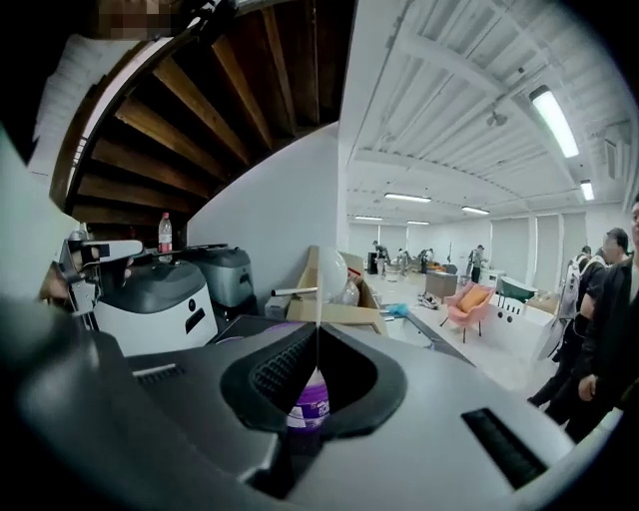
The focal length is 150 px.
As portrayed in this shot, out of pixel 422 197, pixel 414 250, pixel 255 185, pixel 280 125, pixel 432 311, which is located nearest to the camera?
pixel 280 125

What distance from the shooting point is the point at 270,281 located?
4.847ft

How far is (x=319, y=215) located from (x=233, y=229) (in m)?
0.883

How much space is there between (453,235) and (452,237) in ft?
0.265

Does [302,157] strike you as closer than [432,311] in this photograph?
Yes

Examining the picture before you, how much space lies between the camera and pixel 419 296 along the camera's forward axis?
3436 mm

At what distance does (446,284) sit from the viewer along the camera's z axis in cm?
308.6

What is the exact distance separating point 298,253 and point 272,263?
0.284 metres

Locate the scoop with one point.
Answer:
(328, 271)

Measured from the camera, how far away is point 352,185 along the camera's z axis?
325.9 centimetres

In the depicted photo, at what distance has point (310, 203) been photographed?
56.66 inches

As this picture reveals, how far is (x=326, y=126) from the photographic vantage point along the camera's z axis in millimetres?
1322

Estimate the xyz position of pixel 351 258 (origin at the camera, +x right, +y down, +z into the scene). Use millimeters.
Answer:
(310, 82, 1453)

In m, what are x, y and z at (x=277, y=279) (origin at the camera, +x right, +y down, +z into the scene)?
(-0.435, 0.298, 1.481)

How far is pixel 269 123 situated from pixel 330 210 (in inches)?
39.13

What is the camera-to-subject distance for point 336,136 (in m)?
1.388

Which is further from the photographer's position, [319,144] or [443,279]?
[443,279]

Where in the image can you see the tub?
[308, 404]

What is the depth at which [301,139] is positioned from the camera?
1.343m
